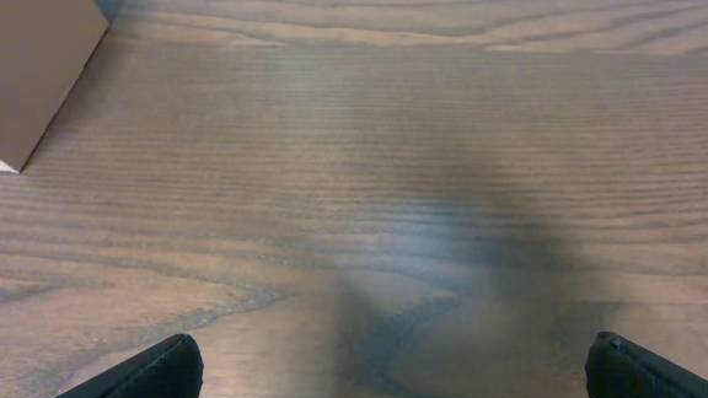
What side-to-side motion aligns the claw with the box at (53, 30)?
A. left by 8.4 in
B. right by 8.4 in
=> A
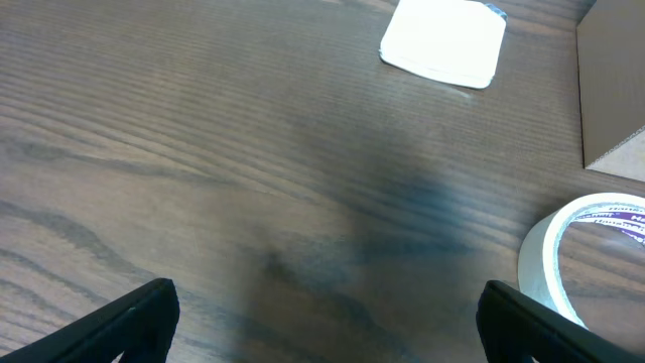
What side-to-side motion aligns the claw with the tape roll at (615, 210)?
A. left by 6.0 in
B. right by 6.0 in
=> B
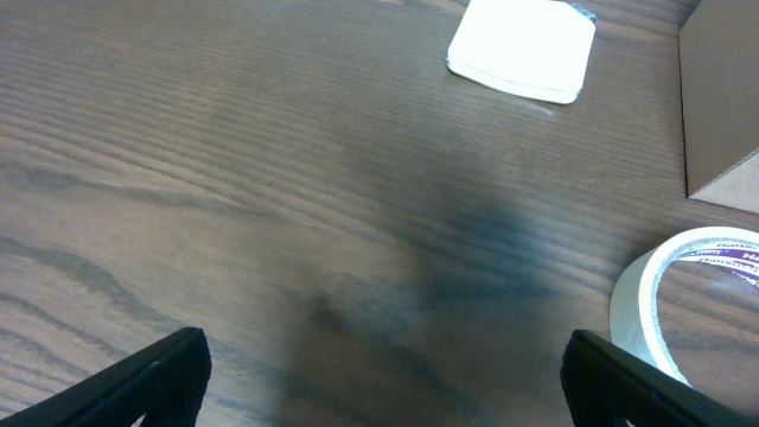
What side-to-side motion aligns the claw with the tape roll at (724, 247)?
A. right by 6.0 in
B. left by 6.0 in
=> A
